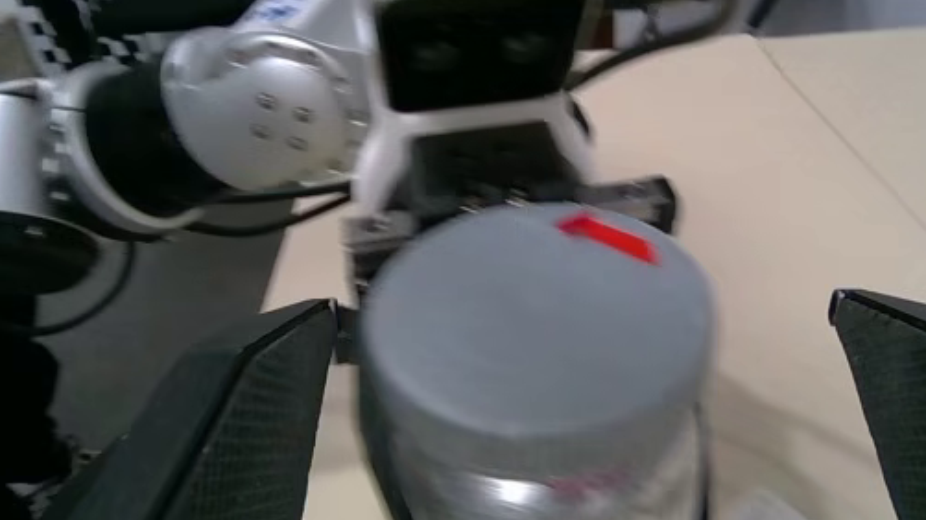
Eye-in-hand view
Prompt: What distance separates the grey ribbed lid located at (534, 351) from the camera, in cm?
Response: 9.6

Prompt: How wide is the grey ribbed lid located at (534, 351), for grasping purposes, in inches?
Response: 1.8

